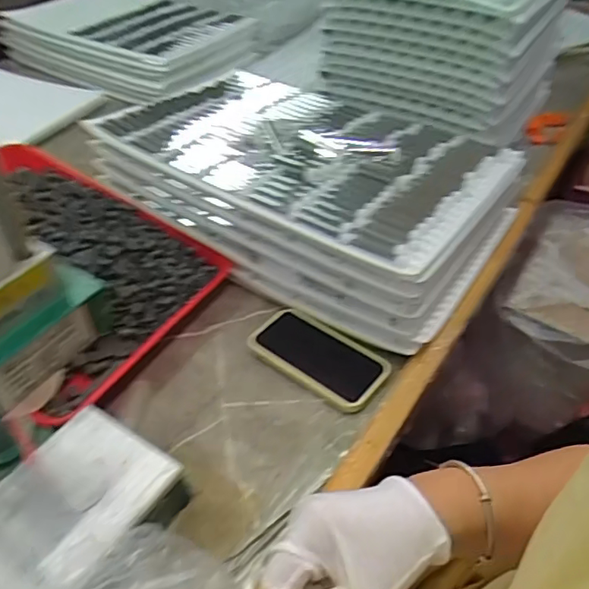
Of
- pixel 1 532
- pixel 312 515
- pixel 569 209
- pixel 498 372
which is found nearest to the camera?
pixel 312 515

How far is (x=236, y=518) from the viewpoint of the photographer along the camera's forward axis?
48.0 cm

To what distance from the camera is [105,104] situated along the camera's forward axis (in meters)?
1.119

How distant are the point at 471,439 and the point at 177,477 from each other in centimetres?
82.5

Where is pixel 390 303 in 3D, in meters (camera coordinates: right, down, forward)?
(0.101, 0.010, 0.564)

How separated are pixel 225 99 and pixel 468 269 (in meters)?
0.452

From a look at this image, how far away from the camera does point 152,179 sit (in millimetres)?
707

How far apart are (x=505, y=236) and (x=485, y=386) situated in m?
0.399

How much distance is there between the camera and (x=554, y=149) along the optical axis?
954mm

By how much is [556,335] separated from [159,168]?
0.715 metres

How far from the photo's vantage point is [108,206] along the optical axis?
0.714 metres

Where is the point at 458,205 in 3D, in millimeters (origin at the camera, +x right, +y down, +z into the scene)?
(190, -103, 622)

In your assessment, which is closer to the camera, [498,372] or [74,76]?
[498,372]

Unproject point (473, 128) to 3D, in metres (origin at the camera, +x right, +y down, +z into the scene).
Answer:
(0.279, -0.259, 0.838)

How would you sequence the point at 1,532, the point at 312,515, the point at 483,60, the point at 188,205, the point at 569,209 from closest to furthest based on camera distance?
the point at 312,515 → the point at 1,532 → the point at 188,205 → the point at 483,60 → the point at 569,209

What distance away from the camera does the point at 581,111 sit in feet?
3.420

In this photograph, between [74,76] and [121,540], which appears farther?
[74,76]

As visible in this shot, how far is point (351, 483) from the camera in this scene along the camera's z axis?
1.569 ft

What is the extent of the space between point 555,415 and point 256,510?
0.815 m

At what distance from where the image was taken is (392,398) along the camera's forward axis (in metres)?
0.546

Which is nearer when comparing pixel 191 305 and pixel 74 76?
pixel 191 305

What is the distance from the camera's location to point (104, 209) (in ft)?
2.321

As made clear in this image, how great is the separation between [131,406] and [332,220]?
28.8 cm
